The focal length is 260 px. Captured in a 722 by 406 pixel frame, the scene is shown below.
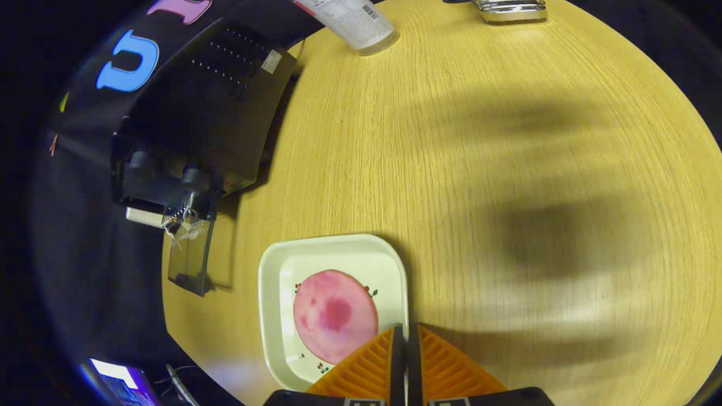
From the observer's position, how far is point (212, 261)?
1.177ft

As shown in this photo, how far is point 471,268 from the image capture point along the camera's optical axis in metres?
0.14

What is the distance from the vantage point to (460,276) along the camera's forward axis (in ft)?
0.45

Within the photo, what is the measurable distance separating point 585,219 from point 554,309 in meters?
0.06

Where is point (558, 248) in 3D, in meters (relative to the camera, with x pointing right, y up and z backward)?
(0.105, -0.026, -0.108)

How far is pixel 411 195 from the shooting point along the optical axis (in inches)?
6.83

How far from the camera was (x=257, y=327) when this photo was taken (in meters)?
0.25

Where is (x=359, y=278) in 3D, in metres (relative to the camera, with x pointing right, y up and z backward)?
(-0.003, -0.061, -0.177)

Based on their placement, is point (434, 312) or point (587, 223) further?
point (434, 312)

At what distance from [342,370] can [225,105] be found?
0.30 m

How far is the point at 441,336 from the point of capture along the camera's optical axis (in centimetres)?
13.3

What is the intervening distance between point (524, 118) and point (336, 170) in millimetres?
157

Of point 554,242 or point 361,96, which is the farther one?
point 361,96

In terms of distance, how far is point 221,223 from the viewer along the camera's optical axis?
358mm

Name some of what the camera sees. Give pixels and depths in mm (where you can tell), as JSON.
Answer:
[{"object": "square white plate", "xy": [280, 281], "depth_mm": 223}, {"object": "toaster oven", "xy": [209, 115], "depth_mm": 228}, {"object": "clear bottle", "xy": [344, 9]}, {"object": "food", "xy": [334, 316], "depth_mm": 174}, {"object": "round wooden table", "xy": [524, 171], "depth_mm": 131}]

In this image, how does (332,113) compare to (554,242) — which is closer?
(554,242)

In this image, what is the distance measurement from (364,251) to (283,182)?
14.4 cm

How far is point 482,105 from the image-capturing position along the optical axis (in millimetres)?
160
